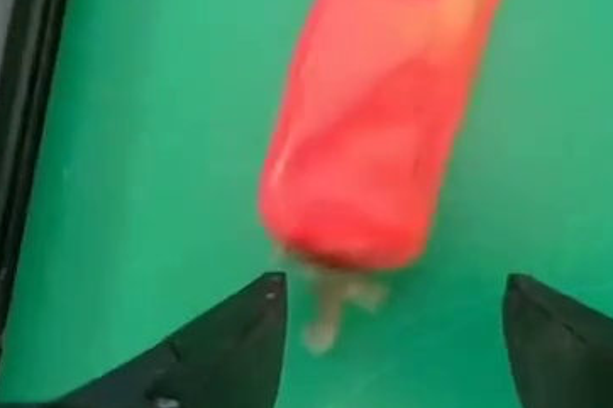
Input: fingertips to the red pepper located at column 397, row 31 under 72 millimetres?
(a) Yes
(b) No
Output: a
